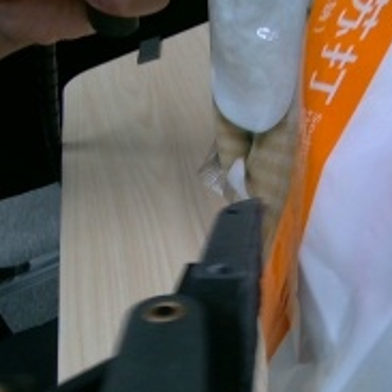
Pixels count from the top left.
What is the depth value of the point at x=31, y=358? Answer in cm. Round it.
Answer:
33
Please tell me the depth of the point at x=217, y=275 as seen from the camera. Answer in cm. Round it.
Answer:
8
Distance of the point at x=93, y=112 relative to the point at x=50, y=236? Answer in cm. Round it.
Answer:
112
